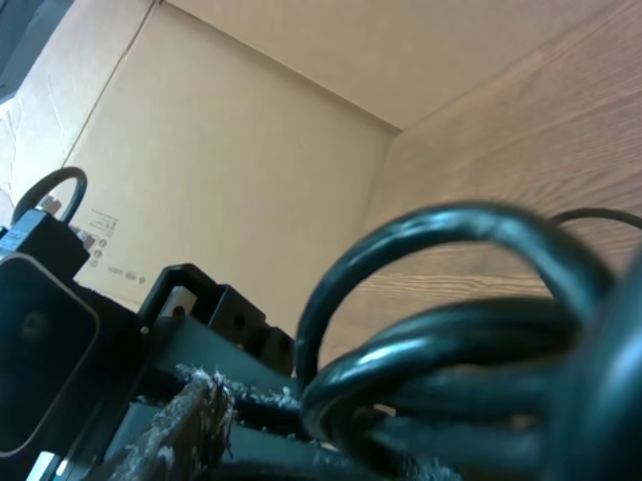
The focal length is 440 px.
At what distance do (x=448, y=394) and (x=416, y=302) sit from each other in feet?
2.196

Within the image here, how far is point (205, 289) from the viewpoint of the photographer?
17.7cm

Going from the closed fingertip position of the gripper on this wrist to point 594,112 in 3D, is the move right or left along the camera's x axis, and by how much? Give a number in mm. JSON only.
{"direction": "right", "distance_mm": 327}

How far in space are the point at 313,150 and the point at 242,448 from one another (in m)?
0.984

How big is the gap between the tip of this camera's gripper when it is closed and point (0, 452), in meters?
0.082

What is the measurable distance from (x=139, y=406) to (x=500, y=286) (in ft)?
1.648

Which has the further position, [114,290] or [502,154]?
[114,290]

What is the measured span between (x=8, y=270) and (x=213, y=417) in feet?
0.221

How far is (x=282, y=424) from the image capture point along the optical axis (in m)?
0.122

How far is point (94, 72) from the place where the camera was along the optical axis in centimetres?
92.2

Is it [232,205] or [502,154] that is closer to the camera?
[502,154]

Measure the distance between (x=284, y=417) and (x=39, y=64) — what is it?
105.2cm

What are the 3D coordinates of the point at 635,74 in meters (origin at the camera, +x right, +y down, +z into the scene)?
(0.351, -0.186, 0.483)

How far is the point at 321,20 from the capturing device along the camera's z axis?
0.796 m

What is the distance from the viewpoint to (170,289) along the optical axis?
6.83 inches

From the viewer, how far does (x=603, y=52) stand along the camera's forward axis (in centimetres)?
54.1

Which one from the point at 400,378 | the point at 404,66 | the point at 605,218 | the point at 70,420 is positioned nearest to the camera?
the point at 400,378

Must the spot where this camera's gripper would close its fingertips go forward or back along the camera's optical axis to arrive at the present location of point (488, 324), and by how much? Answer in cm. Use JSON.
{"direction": "back", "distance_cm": 3.1}

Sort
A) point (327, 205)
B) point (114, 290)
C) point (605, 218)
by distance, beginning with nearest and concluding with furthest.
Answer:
point (605, 218) → point (114, 290) → point (327, 205)

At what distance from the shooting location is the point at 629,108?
1.548 ft

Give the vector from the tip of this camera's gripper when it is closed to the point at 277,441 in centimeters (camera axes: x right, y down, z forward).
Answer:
(-1.0, 1.9, 2.1)

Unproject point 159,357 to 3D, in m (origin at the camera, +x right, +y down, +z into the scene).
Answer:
(-0.053, 0.038, 0.142)

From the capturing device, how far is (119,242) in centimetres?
90.7

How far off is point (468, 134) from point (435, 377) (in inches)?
30.39

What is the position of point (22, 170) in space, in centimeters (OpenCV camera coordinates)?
(-60.3, -14.2, 86.1)

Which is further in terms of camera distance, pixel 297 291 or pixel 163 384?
pixel 297 291

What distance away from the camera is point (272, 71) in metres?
1.041
